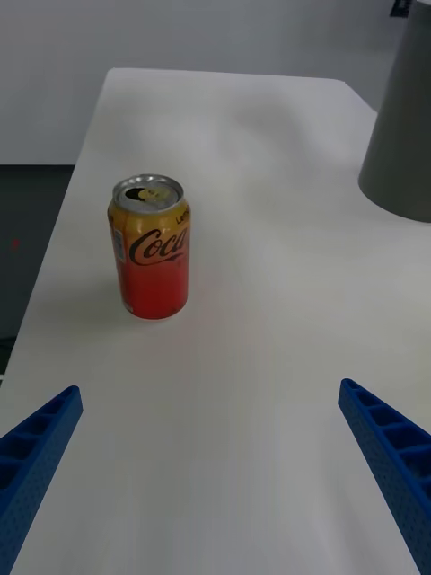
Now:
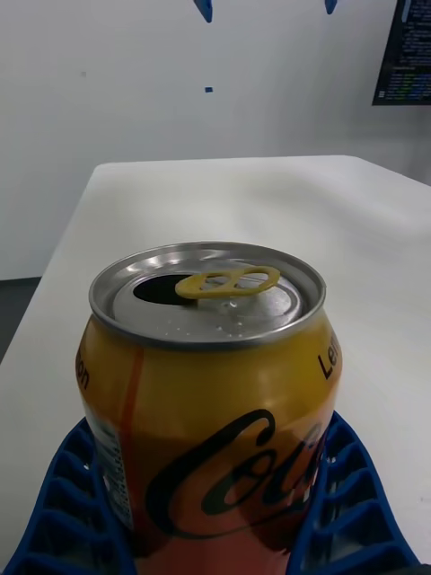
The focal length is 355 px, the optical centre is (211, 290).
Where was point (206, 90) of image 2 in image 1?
out of view
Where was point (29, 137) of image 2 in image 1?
[37, 14]
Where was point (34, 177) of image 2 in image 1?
[44, 62]
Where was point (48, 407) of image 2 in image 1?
[83, 244]
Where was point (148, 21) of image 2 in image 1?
out of view
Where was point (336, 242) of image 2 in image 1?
[283, 165]
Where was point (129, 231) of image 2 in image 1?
[132, 141]
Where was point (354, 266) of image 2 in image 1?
[285, 185]
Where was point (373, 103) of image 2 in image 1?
[392, 14]
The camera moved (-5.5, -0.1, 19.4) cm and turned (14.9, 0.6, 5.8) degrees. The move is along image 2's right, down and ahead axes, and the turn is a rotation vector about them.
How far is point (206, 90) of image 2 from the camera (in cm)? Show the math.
Same point in image 1: out of view, so can't triangulate
Depth by eye: about 153.1 cm
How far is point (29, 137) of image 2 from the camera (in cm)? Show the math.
Same point in image 1: (37, 14)
Lens distortion: too large to triangulate
Depth by eye: about 153.7 cm
